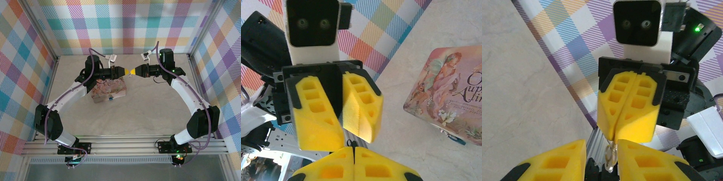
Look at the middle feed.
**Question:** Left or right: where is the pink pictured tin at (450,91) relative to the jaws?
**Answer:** right

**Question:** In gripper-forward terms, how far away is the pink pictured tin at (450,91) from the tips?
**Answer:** 22.5 centimetres

